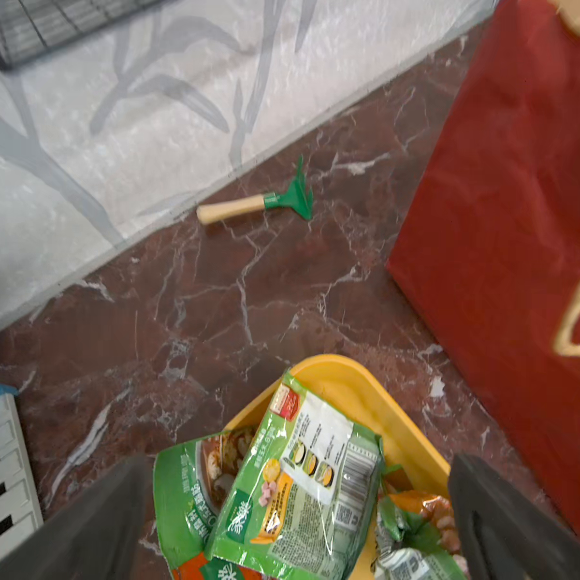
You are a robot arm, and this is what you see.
1. To point directly at the bag located at (537, 251), which way does the arm need to shift in the wrist camera view, upward or downward?
A) down
B) up
B
2. Please give the horizontal and the vertical move that line up the jaws with the packets located at (287, 502).
A) left 1 centimetre, up 16 centimetres
B) left 1 centimetre, down 16 centimetres
B
3. Where is the bag located at (537, 251) left-right relative to the gripper fingers, and how far?
A) left 13 centimetres
B) right 13 centimetres
B
4. Say how far the tool tip is from the tray located at (342, 377).
A) 47 centimetres
B) 22 centimetres
C) 100 centimetres
D) 10 centimetres
B
5. How far in front of the end effector tip, along its axis, is the bag located at (537, 251)?
A) 19 centimetres
B) 11 centimetres
C) 33 centimetres
B
6. What's the spacing between the jaw tips and the wooden handle located at (256, 203)?
A) 15 centimetres
B) 59 centimetres
C) 24 centimetres
D) 37 centimetres
D
